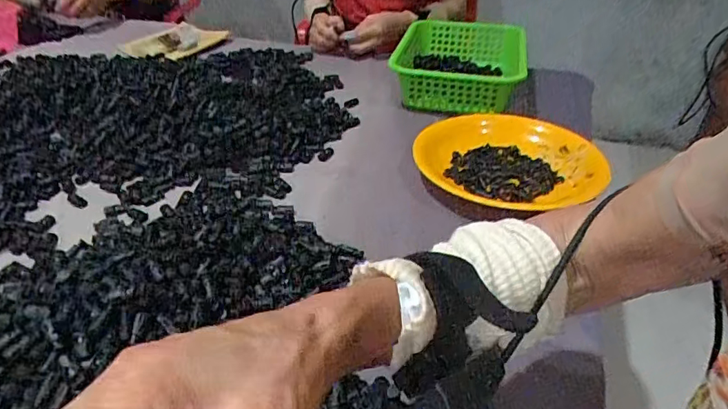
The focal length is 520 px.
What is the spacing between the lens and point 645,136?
6.028 feet

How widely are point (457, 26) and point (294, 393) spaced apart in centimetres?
104.6

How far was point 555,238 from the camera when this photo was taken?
32.9 cm

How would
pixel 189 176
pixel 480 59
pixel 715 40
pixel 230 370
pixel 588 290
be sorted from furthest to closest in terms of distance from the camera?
pixel 715 40, pixel 480 59, pixel 189 176, pixel 588 290, pixel 230 370

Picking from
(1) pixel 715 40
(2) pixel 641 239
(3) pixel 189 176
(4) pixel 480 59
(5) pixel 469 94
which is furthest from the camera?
(1) pixel 715 40

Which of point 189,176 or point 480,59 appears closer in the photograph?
point 189,176

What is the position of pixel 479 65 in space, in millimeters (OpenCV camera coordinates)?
(232, -279, 1044)

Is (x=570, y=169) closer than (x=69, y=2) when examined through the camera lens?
Yes

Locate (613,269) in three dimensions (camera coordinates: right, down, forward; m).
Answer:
(0.151, 0.039, 0.314)

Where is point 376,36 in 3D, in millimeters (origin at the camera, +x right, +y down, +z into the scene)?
(26, -355, 1101)

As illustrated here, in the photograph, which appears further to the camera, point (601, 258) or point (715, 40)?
point (715, 40)

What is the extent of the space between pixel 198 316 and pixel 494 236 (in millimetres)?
272

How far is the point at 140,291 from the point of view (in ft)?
1.44

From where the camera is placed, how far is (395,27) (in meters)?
1.17

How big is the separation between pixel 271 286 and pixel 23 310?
0.20 m

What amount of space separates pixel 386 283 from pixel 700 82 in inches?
76.83

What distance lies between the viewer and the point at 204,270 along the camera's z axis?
0.49 m

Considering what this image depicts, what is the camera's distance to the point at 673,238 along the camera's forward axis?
27.5cm

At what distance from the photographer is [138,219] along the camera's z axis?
0.62m

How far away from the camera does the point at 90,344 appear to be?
15.73 inches

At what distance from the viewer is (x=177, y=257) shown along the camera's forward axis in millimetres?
495

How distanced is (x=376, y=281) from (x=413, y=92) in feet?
2.18

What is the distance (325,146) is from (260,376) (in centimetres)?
61.5
